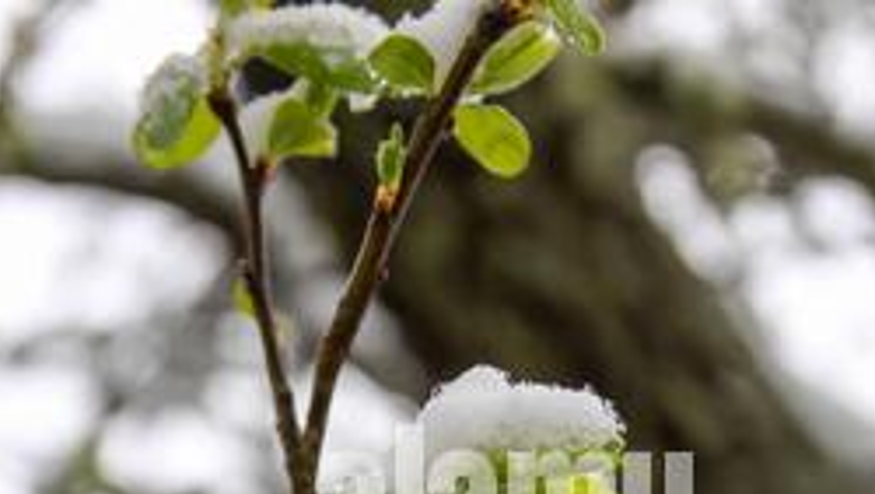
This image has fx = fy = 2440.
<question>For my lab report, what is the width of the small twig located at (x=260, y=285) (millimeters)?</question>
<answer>3 millimeters, roughly.</answer>
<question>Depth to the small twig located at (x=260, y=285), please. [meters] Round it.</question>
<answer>Roughly 0.30 meters.</answer>
